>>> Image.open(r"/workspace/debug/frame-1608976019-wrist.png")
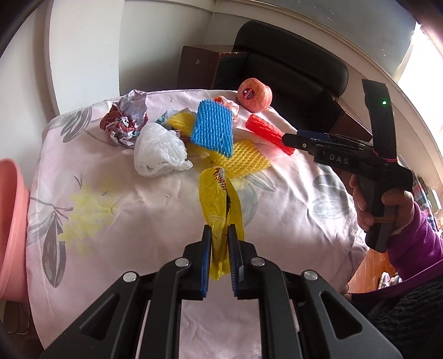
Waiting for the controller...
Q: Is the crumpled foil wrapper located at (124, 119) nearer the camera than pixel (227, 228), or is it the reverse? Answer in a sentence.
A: Of the crumpled foil wrapper located at (124, 119) and pixel (227, 228), the shallower in depth is pixel (227, 228).
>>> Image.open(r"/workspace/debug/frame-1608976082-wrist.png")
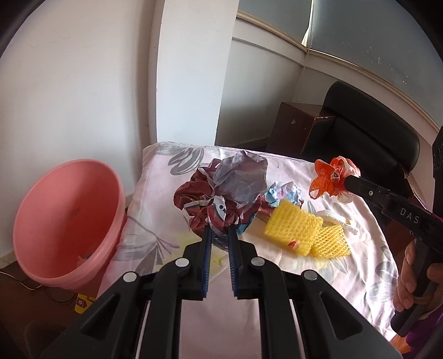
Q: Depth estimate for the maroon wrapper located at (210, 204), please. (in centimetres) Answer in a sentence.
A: The maroon wrapper located at (210, 204) is at a depth of 12.7 centimeters.
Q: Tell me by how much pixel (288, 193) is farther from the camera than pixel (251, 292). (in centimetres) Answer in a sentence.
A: The depth of pixel (288, 193) minus the depth of pixel (251, 292) comes out to 21.3 centimeters.
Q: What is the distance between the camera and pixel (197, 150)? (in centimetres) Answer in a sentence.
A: Pixel (197, 150) is at a depth of 33.4 centimeters.
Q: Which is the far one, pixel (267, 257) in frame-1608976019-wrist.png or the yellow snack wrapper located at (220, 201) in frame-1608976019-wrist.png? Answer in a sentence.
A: In terms of distance to the camera, between pixel (267, 257) in frame-1608976019-wrist.png and the yellow snack wrapper located at (220, 201) in frame-1608976019-wrist.png the larger belongs to pixel (267, 257) in frame-1608976019-wrist.png.
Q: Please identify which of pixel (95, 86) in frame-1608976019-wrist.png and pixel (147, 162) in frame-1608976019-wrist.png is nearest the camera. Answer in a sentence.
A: Between pixel (95, 86) in frame-1608976019-wrist.png and pixel (147, 162) in frame-1608976019-wrist.png, the one that comes first in depth is pixel (147, 162) in frame-1608976019-wrist.png.
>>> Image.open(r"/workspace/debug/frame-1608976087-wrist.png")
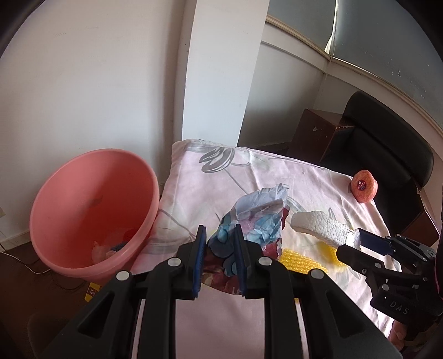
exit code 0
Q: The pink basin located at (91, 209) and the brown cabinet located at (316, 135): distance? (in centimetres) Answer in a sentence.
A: The vector from the pink basin located at (91, 209) to the brown cabinet located at (316, 135) has a length of 84.7 centimeters.
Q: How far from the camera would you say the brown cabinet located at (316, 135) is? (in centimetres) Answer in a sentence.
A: The range from the camera to the brown cabinet located at (316, 135) is 65.7 centimeters.
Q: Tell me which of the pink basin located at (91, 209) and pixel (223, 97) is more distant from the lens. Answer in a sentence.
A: Out of the pink basin located at (91, 209) and pixel (223, 97), the one further from the camera is pixel (223, 97).
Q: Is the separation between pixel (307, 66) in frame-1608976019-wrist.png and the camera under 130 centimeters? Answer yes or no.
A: yes
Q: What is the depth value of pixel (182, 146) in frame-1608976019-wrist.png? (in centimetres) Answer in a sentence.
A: As far as I can tell, pixel (182, 146) in frame-1608976019-wrist.png is 18.1 centimeters from the camera.
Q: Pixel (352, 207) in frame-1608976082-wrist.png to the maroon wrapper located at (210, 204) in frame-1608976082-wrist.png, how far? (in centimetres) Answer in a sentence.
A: A string stretched from pixel (352, 207) in frame-1608976082-wrist.png to the maroon wrapper located at (210, 204) in frame-1608976082-wrist.png would measure 36.0 centimeters.
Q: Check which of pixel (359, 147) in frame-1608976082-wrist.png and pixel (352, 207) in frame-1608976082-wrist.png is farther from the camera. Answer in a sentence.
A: Of pixel (359, 147) in frame-1608976082-wrist.png and pixel (352, 207) in frame-1608976082-wrist.png, the more remote from the camera is pixel (359, 147) in frame-1608976082-wrist.png.
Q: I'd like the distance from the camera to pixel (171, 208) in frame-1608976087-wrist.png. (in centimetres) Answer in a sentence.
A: Looking through the camera, pixel (171, 208) in frame-1608976087-wrist.png is about 22.5 centimeters away.
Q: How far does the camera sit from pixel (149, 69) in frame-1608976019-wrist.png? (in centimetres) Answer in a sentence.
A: The z-distance from the camera to pixel (149, 69) in frame-1608976019-wrist.png is 82.7 centimeters.
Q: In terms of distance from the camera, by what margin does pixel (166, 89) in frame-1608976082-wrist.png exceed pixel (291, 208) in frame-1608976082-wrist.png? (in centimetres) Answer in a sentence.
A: Compared with pixel (291, 208) in frame-1608976082-wrist.png, pixel (166, 89) in frame-1608976082-wrist.png is farther from the lens by 23.8 centimeters.
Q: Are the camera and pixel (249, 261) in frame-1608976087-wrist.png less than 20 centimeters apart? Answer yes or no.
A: yes
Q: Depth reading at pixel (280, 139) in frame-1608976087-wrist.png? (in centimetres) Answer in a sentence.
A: Pixel (280, 139) in frame-1608976087-wrist.png appears at a camera distance of 135.2 centimeters.
